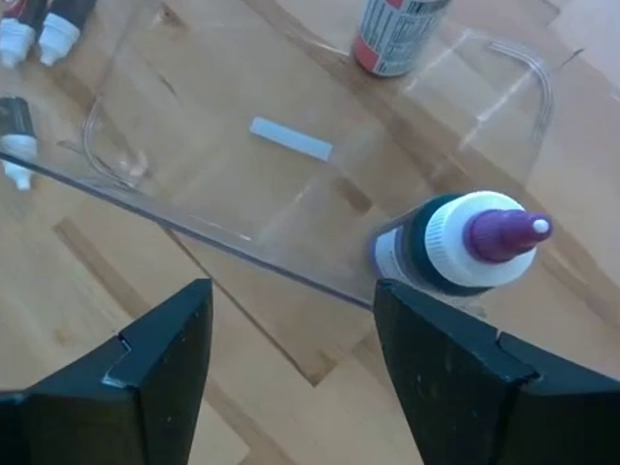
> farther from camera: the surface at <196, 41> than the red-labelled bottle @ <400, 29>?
Yes.
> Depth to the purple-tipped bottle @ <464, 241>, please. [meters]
I'd estimate 0.12 meters.
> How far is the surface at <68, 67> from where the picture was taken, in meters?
About 0.23 meters.
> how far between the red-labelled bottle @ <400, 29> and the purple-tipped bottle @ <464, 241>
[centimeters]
My estimate is 11 centimeters.
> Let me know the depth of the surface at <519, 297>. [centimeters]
I'd say 23 centimeters.
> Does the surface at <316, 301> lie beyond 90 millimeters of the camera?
Yes.
